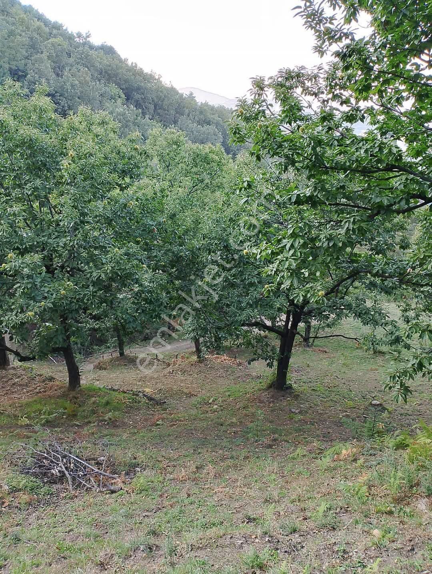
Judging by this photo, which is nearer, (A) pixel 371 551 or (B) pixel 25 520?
(A) pixel 371 551

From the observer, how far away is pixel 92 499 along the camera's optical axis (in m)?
6.14

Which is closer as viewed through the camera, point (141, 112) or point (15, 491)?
point (15, 491)

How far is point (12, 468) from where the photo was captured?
22.7ft

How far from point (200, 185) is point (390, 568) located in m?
17.9

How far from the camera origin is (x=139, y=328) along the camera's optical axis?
9.36 m

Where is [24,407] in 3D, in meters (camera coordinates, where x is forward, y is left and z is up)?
(10.49, 5.16, -3.23)

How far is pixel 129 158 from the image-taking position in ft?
35.8

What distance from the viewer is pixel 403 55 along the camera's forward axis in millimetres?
4852

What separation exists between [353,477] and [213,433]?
4.44 m

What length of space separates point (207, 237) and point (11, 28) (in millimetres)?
68155

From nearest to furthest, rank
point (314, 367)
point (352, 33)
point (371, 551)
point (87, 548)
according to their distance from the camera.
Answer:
point (371, 551)
point (87, 548)
point (352, 33)
point (314, 367)

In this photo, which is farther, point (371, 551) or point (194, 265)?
point (194, 265)

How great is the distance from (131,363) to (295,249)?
15.1 metres

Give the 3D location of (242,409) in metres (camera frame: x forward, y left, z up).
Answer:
(11.86, -0.80, -3.71)

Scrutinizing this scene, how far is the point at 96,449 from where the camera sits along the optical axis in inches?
321

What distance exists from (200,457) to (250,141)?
254 inches

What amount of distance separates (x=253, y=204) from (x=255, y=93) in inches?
75.5

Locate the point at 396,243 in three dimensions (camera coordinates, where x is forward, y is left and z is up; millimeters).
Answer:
(9750, -4507, 1080)

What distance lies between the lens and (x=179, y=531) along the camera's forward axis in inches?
203

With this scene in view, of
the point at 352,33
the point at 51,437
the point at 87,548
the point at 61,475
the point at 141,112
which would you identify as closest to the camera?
the point at 87,548

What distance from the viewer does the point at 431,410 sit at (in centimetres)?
1098

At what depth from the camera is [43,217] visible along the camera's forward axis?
29.5 feet
